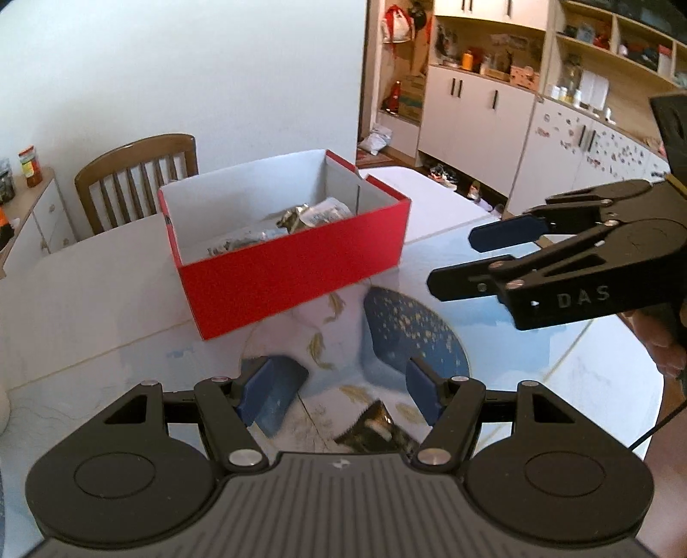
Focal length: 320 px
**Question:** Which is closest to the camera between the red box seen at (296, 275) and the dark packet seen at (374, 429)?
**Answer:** the dark packet

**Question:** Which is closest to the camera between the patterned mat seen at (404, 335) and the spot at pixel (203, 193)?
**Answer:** the patterned mat seen at (404, 335)

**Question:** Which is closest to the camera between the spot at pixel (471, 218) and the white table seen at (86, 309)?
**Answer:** the white table seen at (86, 309)

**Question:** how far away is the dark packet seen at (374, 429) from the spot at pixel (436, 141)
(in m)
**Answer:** 2.670 meters

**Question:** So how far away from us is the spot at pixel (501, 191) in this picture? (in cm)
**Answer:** 207.0 centimeters

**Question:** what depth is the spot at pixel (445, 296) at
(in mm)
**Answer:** 167 millimeters

